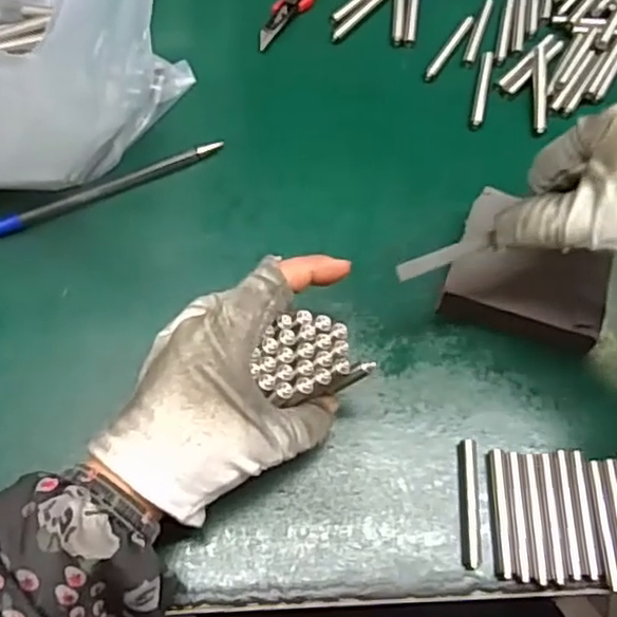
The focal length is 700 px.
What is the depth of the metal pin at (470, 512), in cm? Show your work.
Edge pixels: (466, 438), (472, 570)
Actual size ≈ 6.3 cm
Size in pixels = √((472 - 466)² + (570 - 438)²) = 132 px
Depth = focal length × actual size / size in pixels = 700 × 6.3 / 132 = 33.4 cm
